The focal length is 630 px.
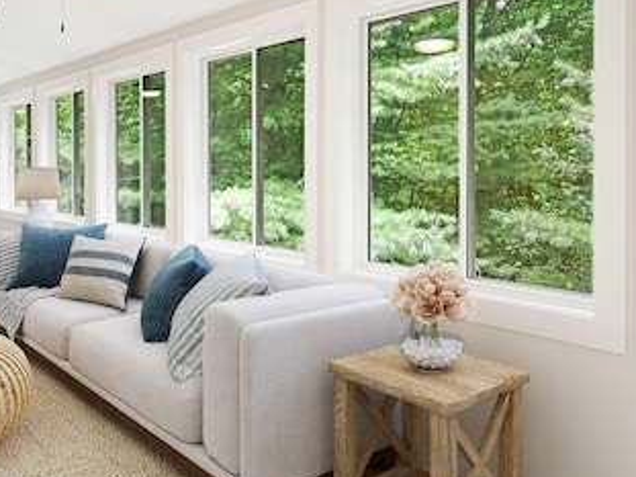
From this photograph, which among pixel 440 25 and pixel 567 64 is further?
pixel 440 25

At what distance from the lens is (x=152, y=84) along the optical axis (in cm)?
535

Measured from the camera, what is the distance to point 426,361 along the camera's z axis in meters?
2.28

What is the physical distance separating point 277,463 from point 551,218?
57.7 inches

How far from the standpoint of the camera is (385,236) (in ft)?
11.2

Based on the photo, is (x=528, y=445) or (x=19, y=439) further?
(x=19, y=439)

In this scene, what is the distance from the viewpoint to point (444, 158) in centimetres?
306

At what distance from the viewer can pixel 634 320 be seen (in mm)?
2203

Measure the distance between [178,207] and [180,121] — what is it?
0.65 meters

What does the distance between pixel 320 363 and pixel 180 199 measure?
264 cm

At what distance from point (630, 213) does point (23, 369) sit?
2708mm

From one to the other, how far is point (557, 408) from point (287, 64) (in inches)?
103

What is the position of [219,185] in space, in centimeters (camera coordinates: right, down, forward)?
(-73, -41, 471)

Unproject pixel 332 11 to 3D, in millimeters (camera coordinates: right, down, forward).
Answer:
(80, -1237, 3339)

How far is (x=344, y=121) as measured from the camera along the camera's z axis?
339 centimetres

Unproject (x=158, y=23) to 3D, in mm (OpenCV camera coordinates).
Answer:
(-1199, -1626, 4674)

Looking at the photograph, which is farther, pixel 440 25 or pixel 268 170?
pixel 268 170

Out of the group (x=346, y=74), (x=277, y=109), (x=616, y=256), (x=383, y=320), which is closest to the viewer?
(x=616, y=256)

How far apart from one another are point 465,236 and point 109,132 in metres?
4.10

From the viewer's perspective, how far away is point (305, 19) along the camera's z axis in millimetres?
3520

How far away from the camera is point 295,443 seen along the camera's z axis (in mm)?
2437

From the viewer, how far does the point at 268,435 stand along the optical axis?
2361mm

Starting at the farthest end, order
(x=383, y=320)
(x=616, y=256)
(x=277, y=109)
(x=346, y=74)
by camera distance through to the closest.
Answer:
1. (x=277, y=109)
2. (x=346, y=74)
3. (x=383, y=320)
4. (x=616, y=256)
